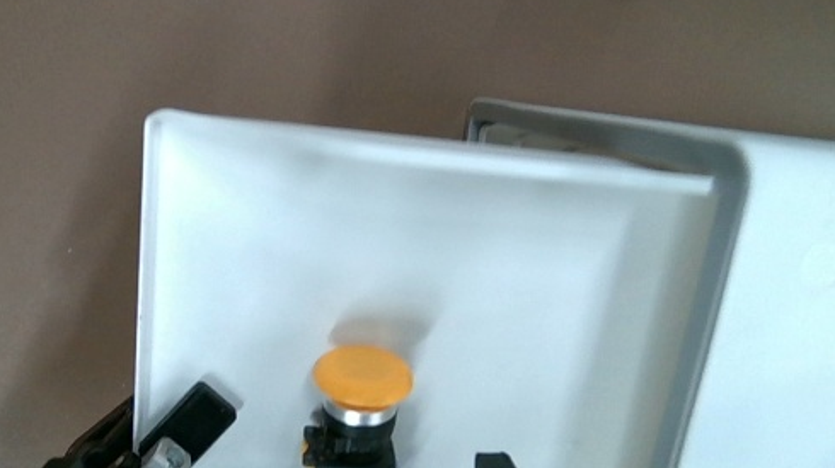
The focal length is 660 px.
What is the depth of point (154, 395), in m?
0.24
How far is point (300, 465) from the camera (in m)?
0.26
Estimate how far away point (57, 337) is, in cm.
47.7
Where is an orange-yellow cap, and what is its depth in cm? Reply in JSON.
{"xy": [363, 376], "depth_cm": 23.5}
